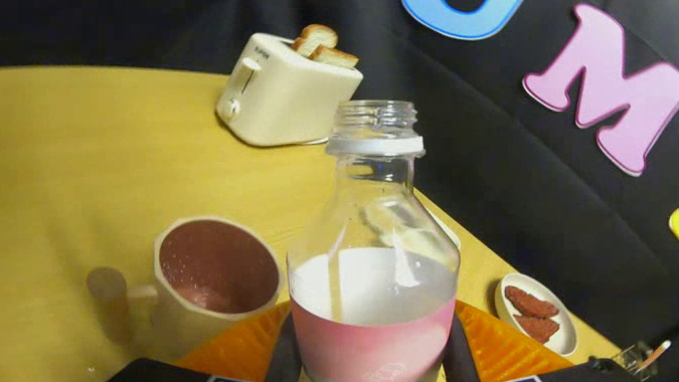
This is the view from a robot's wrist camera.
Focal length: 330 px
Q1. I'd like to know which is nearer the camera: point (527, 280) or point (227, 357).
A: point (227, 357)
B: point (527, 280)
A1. A

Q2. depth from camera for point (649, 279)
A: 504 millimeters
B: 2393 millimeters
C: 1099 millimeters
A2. A

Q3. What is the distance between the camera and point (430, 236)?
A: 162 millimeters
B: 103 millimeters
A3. B

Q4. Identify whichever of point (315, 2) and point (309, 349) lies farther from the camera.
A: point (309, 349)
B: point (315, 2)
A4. B

